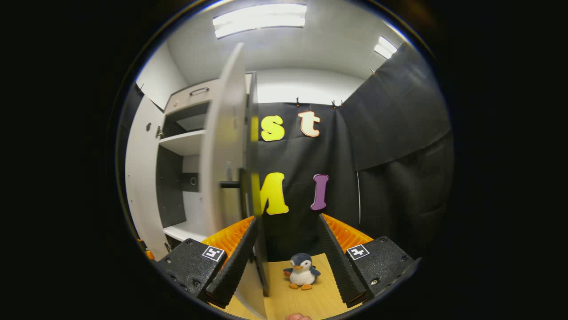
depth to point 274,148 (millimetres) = 942
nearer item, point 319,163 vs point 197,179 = point 197,179
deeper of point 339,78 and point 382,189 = point 339,78
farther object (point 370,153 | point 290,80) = point 290,80
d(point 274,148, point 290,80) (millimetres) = 905
